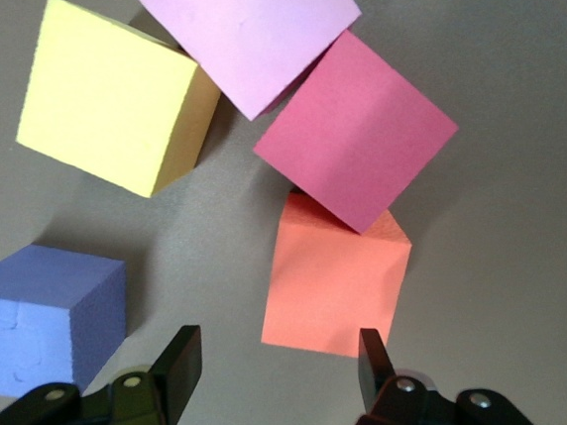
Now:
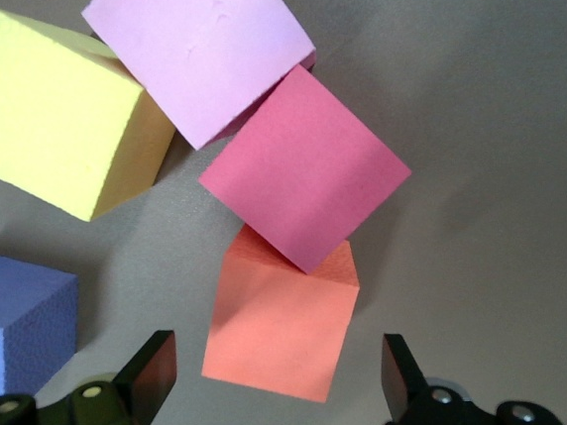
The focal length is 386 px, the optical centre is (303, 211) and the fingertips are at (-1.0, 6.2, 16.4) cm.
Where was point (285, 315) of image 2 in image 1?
[339, 277]
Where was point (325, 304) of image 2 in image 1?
[379, 263]
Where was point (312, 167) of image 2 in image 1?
[363, 129]
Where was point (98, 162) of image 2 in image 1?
[157, 139]
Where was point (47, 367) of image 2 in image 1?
[104, 349]
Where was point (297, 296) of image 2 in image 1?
[351, 258]
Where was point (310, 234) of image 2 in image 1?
[363, 195]
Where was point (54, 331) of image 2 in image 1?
[108, 315]
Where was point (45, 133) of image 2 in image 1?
[105, 113]
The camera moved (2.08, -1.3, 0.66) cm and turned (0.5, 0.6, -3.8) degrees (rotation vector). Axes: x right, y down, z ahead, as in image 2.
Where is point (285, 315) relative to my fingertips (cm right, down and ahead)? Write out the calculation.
Match in image 1: (339, 277)
Lens distortion: small
With the camera's turn undone = (339, 277) rotated by (-0.5, -0.6, 3.8) degrees = (330, 283)
Parallax in x = 330 − 285 = 45 px
Pixels from centre = 330 − 303 = 27 px
Depth = (focal length × move right − pixels from centre × move ahead) / parallax = (386 × 2.08 − 27 × 0.66) / 45 = (802.88 − 17.82) / 45 = 785.06 / 45 = 17.4 cm
Right of the camera = (x − centre x) × depth / focal length = (285 − 303) × 17.4 / 386 = -0.8 cm
Down from the camera = (y − centre y) × depth / focal length = (315 − 211) × 17.4 / 386 = 4.7 cm
Offset = (right, down, depth) − fingertips = (-0.8, 4.7, 17.4) − (-1.0, 6.2, 16.4) = (0.2, -1.5, 1.0) cm
Between the fingers? maybe
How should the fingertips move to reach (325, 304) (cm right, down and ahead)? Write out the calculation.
Match in image 1: (379, 263)
Lens distortion: small
With the camera's turn undone = (379, 263) rotated by (-0.5, -0.6, 3.8) degrees = (371, 271)
Parallax in x = 371 − 325 = 46 px
Pixels from centre = 371 − 303 = 68 px
Depth = (focal length × move right − pixels from centre × move ahead) / parallax = (386 × 2.08 − 68 × 0.66) / 46 = (802.88 − 44.88) / 46 = 758 / 46 = 16.5 cm
Right of the camera = (x − centre x) × depth / focal length = (325 − 303) × 16.5 / 386 = 0.9 cm
Down from the camera = (y − centre y) × depth / focal length = (304 − 211) × 16.5 / 386 = 4.0 cm
Offset = (right, down, depth) − fingertips = (0.9, 4.0, 16.5) − (-1.0, 6.2, 16.4) = (1.9, -2.2, 0.1) cm
Between the fingers? no
